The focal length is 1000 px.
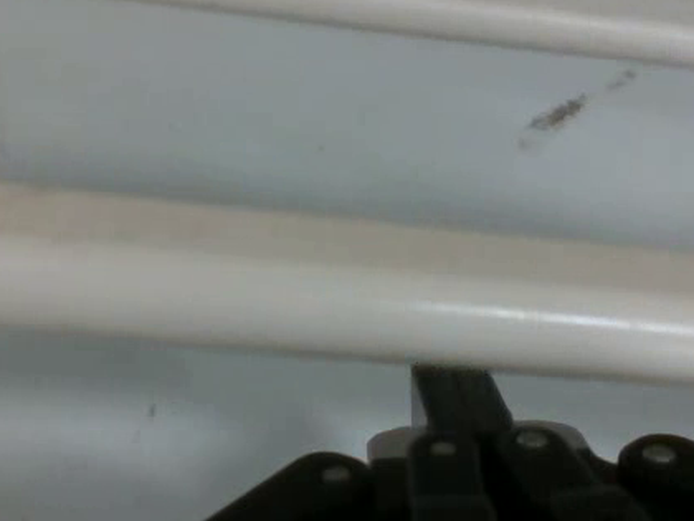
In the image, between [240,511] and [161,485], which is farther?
[161,485]

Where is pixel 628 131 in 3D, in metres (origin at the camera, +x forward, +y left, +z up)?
(0.292, -0.080, 0.037)

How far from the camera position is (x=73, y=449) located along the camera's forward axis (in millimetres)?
219

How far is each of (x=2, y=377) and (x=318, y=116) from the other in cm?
10.9

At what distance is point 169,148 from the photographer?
0.262m

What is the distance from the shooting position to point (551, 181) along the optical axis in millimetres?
280

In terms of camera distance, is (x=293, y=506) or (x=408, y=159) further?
(x=408, y=159)

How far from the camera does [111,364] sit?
0.228 m

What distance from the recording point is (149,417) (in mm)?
225

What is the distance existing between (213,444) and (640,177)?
0.469 ft

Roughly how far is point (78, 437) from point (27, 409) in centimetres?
1.3

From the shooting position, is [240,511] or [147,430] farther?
[147,430]

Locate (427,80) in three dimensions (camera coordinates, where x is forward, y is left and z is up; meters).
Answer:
(0.286, -0.023, 0.051)

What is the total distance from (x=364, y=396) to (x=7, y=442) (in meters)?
0.082

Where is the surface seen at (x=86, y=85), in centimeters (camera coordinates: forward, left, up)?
(26.4, 6.9, 4.6)

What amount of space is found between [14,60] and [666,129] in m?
0.182

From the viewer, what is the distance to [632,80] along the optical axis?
0.300m

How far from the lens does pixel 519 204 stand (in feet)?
0.903

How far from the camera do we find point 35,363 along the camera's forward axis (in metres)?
0.225

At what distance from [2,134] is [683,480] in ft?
0.616

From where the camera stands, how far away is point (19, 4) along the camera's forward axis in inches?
10.61
